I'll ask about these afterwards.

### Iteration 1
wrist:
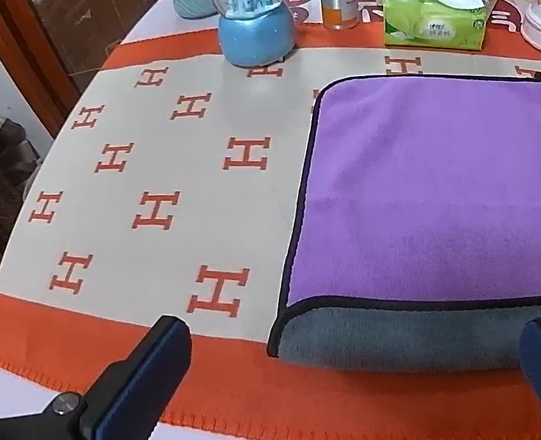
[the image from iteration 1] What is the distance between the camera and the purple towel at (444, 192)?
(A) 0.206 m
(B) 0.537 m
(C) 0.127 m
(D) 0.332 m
D
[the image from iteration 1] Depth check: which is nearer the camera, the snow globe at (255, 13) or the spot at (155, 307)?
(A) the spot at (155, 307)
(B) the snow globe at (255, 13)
A

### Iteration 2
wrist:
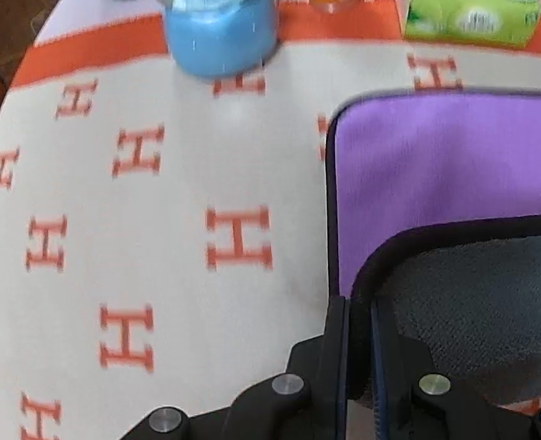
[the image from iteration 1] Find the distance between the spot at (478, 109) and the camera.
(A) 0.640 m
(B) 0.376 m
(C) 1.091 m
B
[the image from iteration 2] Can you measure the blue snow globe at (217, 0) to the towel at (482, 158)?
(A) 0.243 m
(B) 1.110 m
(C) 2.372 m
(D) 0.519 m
A
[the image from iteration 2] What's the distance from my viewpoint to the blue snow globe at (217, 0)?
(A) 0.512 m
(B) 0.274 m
B
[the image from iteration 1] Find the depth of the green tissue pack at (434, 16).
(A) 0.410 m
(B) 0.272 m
A
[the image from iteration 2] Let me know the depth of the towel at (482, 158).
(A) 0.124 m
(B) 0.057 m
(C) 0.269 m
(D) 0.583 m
C
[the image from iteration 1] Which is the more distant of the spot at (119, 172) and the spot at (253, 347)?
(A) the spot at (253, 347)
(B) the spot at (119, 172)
B
